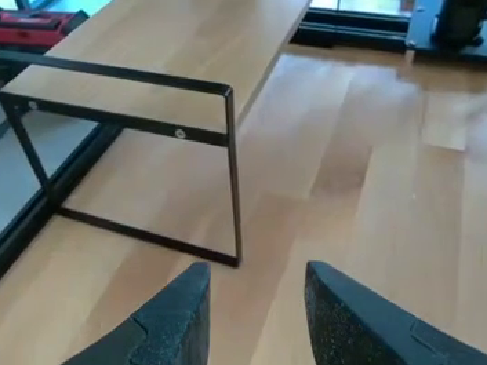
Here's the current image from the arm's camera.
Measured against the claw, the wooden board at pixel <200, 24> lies left.
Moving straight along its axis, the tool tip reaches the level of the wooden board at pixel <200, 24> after 34.2 centimeters.
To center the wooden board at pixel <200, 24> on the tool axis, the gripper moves 2.5 centimeters left and 6.8 centimeters up.
